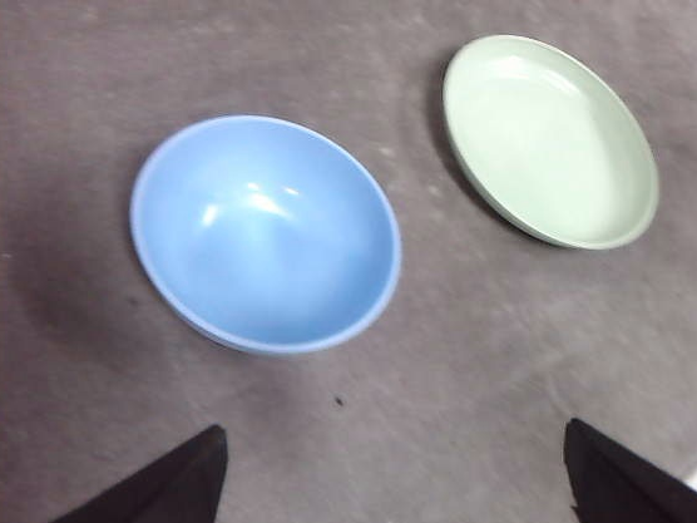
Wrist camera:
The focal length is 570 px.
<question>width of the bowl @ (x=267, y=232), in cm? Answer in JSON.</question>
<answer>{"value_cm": 14.0}</answer>
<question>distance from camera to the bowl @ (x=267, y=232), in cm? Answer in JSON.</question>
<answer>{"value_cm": 34.4}</answer>
